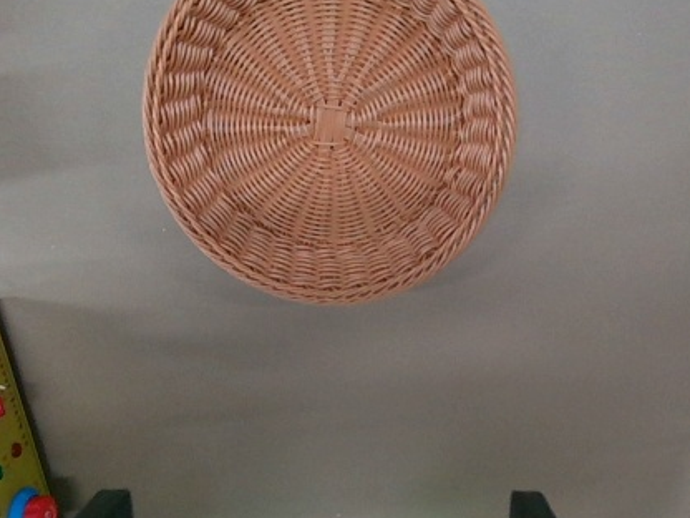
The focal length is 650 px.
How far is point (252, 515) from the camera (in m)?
0.704
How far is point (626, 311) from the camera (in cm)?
63.1
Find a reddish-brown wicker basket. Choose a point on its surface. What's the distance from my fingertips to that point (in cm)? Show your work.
Where the fingertips would meet: pixel (326, 502), depth ~ 16.3 cm
Reddish-brown wicker basket: pixel (330, 83), depth ~ 53.5 cm
Forward = object depth - fingertip depth = 53.5 - 16.3 = 37.2 cm
Right of the fingertips ~ -2.4 cm
Down from the fingertips ~ -22.9 cm
Total distance = sqrt(forward**2 + right**2 + down**2) = sqrt(37.2**2 + (-2.4)**2 + (-22.9)**2) = 43.7 cm
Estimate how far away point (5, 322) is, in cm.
61.6
